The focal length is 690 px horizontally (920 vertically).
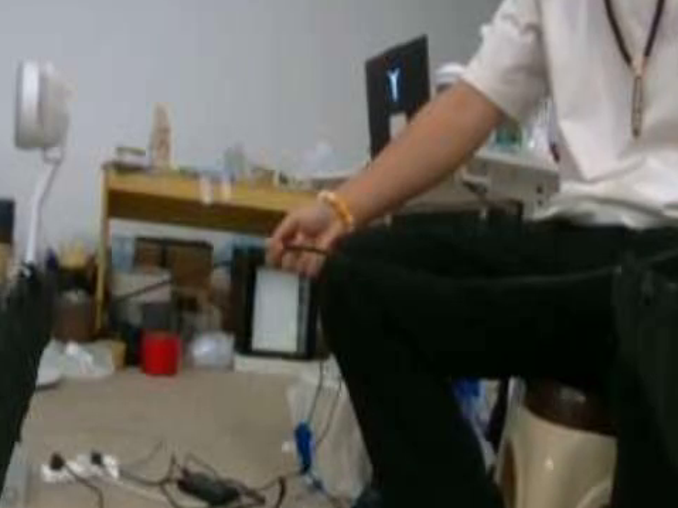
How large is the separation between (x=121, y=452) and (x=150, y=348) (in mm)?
1174

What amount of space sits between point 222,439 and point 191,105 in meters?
2.533

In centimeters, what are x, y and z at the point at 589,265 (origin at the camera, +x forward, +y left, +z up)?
(89.2, -31.1, -1.0)

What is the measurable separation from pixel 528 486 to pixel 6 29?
4181mm

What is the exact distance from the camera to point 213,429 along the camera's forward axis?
2477mm

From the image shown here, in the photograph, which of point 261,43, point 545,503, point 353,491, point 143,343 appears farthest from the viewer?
point 261,43

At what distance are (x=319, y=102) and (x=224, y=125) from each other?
26.65 inches

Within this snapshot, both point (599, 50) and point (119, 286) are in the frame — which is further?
point (119, 286)

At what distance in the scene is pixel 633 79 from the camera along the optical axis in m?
0.943

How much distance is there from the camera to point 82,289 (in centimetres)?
349.7

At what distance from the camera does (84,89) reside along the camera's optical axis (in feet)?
14.092

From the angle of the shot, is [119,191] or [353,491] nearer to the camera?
[353,491]

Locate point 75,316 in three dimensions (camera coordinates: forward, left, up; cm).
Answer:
(333.9, 130.5, -22.5)

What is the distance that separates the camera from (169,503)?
1.774 m

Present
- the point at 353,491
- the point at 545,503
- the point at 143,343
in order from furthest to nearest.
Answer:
the point at 143,343
the point at 353,491
the point at 545,503

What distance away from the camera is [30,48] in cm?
418.6

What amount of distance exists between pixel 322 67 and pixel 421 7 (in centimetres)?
82.2

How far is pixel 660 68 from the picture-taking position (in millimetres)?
915

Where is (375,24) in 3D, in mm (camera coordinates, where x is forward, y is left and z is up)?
(4957, -250, 1214)

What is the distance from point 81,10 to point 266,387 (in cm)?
230.8

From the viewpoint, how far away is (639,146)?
0.930 metres

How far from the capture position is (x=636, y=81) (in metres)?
0.937

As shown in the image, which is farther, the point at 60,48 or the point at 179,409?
the point at 60,48
